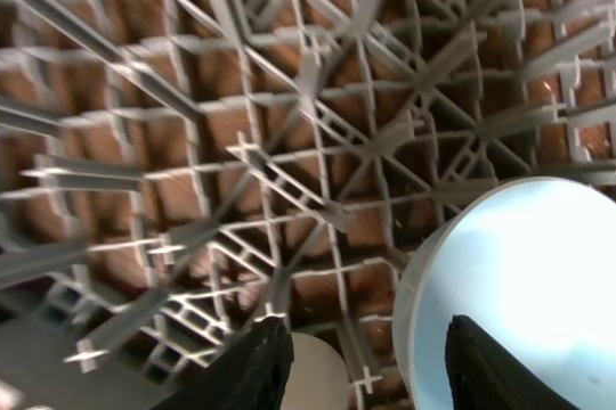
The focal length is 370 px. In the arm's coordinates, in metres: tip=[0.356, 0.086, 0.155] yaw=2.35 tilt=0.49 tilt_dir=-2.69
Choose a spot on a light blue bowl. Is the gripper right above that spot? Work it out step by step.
Light blue bowl: pixel (540, 265)
Spot straight below the gripper: (320, 257)
Offset right in the picture ≈ 0.099 m
Offset up in the picture ≈ 0.006 m (measured parallel to the ground, though from here the point appears below the landing spot)
Picture right, in the arm's axes = (cos(yaw), sin(yaw)) = (cos(2.35), sin(2.35)) = (-0.703, 0.711)
Picture up, in the arm's axes = (-sin(yaw), cos(yaw)) = (-0.711, -0.703)
Move = offset right × picture right + offset up × picture up = 0.099 × (-0.703, 0.711) + 0.006 × (-0.711, -0.703) = (-0.074, 0.066) m
Target = tip + move = (0.356, 0.086) + (-0.074, 0.066) = (0.282, 0.152) m
Distance to move = √((-0.074)² + 0.066²) = 0.099 m
Lined up (within 0.02 m)? 0.099 ≥ 0.02, so no
